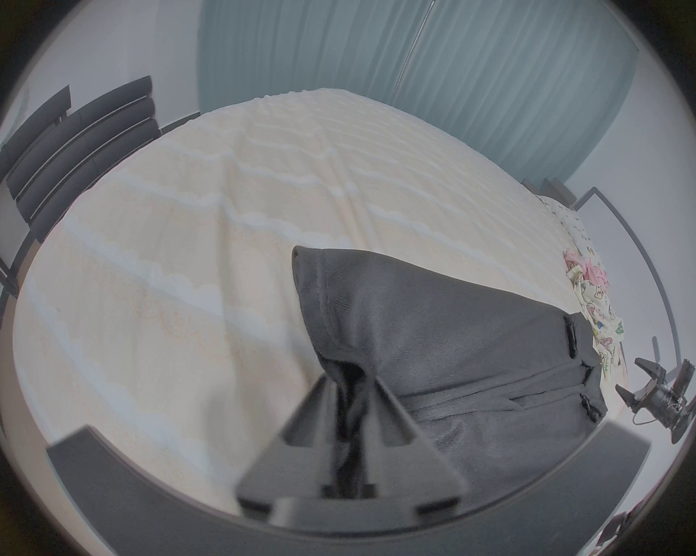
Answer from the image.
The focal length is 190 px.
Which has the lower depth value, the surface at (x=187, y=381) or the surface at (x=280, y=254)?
The surface at (x=187, y=381) is nearer the lens.
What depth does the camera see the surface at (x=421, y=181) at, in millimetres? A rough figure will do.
255 millimeters from the camera.
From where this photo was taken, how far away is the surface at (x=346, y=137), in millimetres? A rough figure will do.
286 millimeters from the camera.
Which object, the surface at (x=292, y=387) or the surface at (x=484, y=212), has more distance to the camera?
The surface at (x=484, y=212), it's more distant.
